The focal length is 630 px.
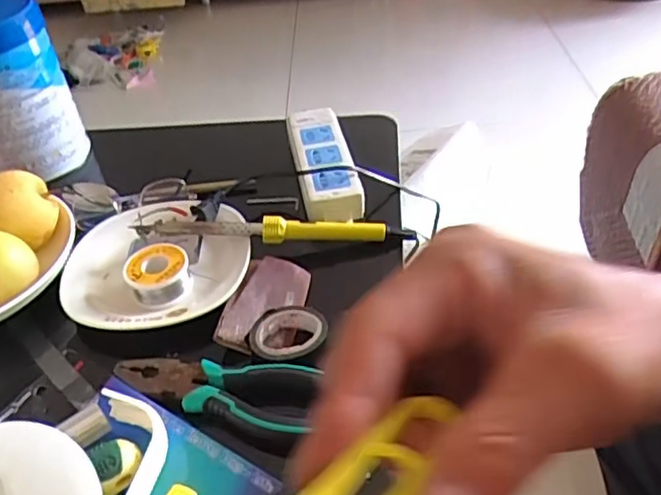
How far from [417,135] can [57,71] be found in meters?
1.024

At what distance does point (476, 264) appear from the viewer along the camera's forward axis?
0.631ft

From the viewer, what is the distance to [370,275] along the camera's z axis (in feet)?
1.938

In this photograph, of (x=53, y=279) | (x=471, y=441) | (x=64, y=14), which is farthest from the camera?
(x=64, y=14)

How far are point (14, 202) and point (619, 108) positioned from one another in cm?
82.5

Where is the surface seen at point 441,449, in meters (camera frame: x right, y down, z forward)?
(0.029, 0.054, 0.166)

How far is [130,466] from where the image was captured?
39.0cm

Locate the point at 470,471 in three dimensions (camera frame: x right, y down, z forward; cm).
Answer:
(3.5, 5.6, 15.6)

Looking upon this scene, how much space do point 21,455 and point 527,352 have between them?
0.315 metres

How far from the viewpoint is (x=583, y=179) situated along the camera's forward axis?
1.021 meters

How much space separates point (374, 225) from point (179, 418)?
24.0 cm

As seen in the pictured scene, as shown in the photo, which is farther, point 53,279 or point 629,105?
point 629,105

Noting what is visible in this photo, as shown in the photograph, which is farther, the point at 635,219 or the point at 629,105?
the point at 629,105

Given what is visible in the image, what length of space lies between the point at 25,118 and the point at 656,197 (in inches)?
28.41

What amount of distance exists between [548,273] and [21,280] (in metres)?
0.445

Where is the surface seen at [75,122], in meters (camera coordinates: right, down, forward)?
(-0.273, -0.134, 0.667)

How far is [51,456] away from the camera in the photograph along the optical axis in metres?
0.363

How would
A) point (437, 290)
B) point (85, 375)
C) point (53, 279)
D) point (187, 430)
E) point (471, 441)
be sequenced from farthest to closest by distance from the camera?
1. point (53, 279)
2. point (85, 375)
3. point (187, 430)
4. point (437, 290)
5. point (471, 441)

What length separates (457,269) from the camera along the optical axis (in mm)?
191

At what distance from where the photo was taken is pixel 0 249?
496 millimetres

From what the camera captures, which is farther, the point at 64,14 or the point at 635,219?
the point at 64,14

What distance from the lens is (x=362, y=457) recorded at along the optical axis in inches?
6.64

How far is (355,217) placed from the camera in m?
0.590
